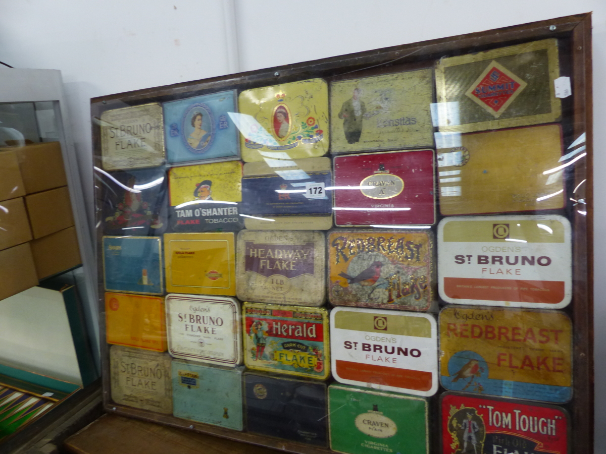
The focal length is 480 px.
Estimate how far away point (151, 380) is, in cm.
89.8
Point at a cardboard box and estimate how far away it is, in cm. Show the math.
Pixel: (49, 211)
Edge pixels: (33, 234), (66, 186)
Span in the image = sqrt((66 - 33)**2 + (234 - 186)**2) = 58 px
Physical span ~ 11.5 cm
Depth = focal length * physical span / span in the image = 480 * 11.5 / 58 = 95.2 cm
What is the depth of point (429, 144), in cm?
70.5
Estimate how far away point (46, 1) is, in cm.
104.4
